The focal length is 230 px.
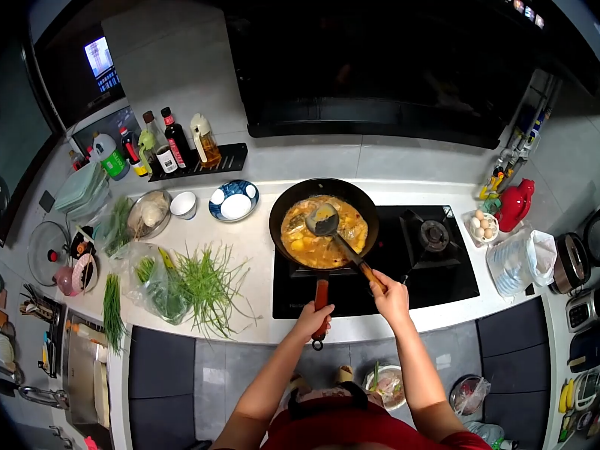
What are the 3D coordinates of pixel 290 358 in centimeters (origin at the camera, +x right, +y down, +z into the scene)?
(-2.1, 26.3, 40.2)

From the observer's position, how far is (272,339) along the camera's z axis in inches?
25.49

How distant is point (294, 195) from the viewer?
2.516 ft

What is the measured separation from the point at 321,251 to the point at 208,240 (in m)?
0.460

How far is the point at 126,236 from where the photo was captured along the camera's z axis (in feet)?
2.603

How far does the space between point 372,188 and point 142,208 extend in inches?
40.90

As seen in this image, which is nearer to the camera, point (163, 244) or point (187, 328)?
point (187, 328)

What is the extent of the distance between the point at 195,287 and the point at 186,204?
352 millimetres

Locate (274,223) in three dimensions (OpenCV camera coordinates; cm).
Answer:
(-7.6, -0.3, 70.3)

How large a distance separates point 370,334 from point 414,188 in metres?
0.634

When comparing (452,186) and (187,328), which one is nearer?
(187,328)

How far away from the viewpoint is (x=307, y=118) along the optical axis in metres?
0.621

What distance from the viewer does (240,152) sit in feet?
2.525

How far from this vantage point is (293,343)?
413 mm

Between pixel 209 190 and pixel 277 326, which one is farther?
pixel 209 190

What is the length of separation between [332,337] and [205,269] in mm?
492

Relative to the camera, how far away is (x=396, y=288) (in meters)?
0.416

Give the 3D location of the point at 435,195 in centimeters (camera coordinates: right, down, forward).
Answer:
(61.5, -13.8, 91.9)

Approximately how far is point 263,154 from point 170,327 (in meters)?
0.715

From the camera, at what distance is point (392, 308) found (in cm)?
40.2

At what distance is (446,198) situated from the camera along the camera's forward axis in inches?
36.14
